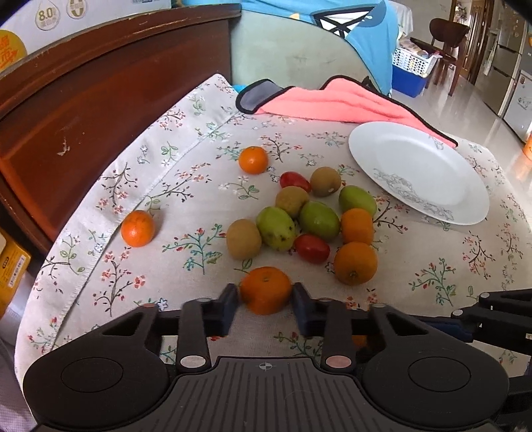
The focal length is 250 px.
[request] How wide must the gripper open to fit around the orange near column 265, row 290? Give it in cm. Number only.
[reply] 3.2
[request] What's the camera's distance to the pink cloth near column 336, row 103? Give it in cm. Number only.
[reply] 32.7
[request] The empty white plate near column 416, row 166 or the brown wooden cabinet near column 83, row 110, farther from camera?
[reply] empty white plate
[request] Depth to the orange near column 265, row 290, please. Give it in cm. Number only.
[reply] 14.1
